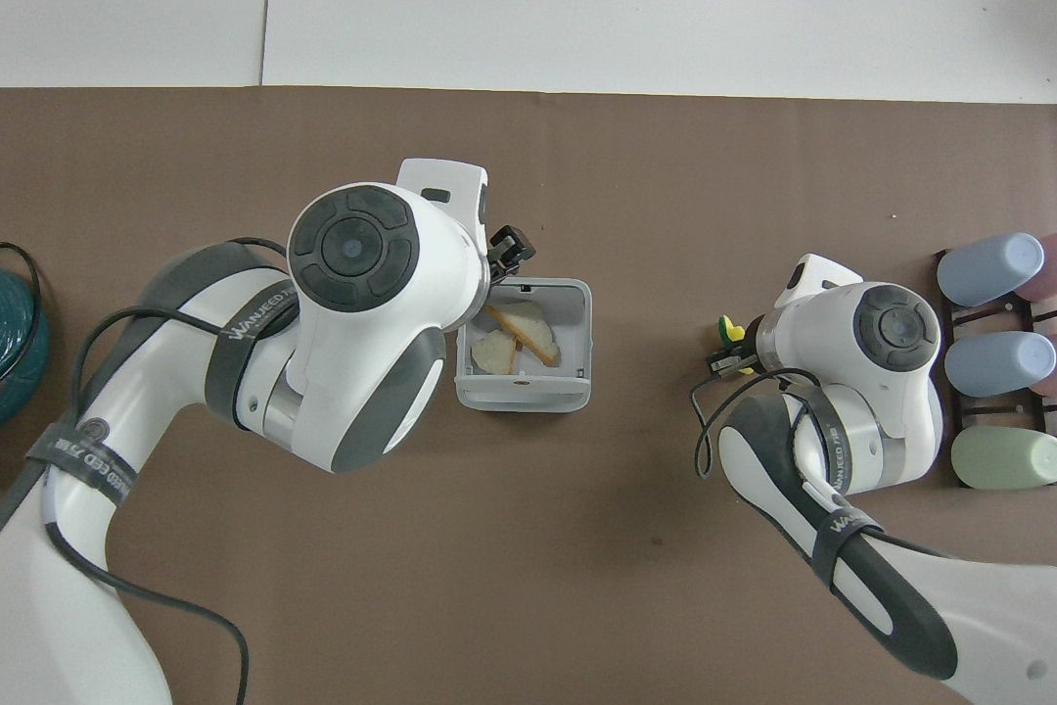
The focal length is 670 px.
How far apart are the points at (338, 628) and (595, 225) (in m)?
0.61
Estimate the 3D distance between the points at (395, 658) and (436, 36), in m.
0.83
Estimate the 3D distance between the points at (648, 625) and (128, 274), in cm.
81.1
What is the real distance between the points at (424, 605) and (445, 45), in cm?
75.0
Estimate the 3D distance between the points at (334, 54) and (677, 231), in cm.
53.7
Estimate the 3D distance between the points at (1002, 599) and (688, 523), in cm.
46.0
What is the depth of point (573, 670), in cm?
82.6
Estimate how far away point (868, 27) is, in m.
0.96
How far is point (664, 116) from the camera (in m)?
0.93
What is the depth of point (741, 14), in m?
0.96
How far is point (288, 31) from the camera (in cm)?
93.9
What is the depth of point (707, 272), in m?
0.90
